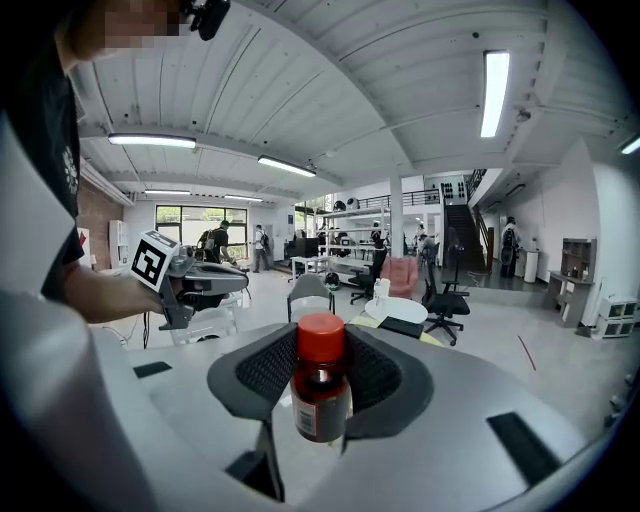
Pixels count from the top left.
Is the spot at pixel 243,181 less than 5 metres away from where the picture was taken? Yes or no?
Answer: yes
Quick one: depth of the spot at pixel 437,262 in m?
Answer: 4.47 metres
Which would the camera see as farther away: the spot at pixel 261,304 or the spot at pixel 406,327?
Answer: the spot at pixel 261,304
How far back from the lens is the spot at pixel 401,246 in m?
Answer: 3.13 metres
how far between the spot at pixel 278,276 and the spot at pixel 401,246
In m, please.
Answer: 3.75 metres
From the camera's point of view, which is nearer: the spot at pixel 278,276 or the spot at pixel 192,174?
Answer: the spot at pixel 192,174
